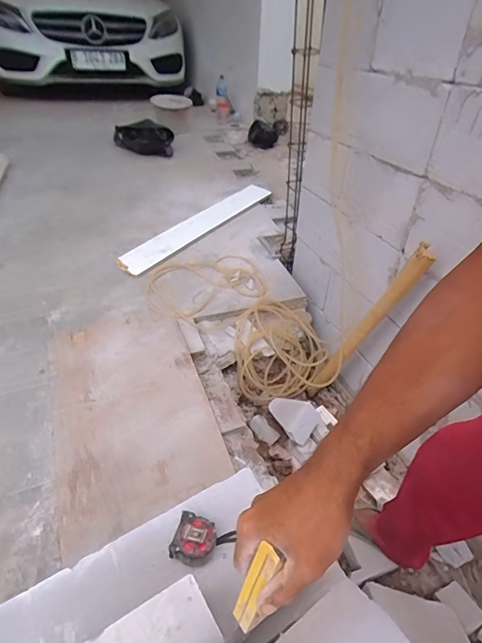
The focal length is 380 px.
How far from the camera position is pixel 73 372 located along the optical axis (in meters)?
1.099

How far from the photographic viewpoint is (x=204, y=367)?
1.248m

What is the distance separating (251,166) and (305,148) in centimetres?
120.3

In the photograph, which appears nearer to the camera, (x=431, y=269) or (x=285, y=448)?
(x=431, y=269)

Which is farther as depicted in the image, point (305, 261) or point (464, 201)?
point (305, 261)

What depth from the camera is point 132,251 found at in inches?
62.19

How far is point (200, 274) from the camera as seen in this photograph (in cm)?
152.8

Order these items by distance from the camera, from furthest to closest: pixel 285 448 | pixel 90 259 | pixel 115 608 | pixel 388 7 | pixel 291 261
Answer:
pixel 291 261 > pixel 90 259 > pixel 285 448 > pixel 388 7 > pixel 115 608

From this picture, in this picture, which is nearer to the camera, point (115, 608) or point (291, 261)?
point (115, 608)

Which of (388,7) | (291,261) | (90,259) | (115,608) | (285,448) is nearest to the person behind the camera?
(115,608)

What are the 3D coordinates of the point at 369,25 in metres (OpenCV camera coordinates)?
(0.327, -0.751, 0.976)

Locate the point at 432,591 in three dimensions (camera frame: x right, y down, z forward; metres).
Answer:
(0.501, 0.706, 1.002)

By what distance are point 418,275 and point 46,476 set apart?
3.229 feet

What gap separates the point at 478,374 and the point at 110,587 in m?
0.574

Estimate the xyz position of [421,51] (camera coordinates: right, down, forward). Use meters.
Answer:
(0.421, -0.628, 0.893)

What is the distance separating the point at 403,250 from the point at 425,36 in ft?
1.595

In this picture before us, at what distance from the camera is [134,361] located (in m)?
1.148

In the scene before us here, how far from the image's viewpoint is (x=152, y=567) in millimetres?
583

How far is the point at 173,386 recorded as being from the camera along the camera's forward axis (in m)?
1.102

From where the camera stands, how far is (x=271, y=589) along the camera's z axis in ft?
1.046

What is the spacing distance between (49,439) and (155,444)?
266 mm

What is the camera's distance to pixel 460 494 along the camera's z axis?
0.723 m

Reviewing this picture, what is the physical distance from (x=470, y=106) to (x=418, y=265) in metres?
0.332
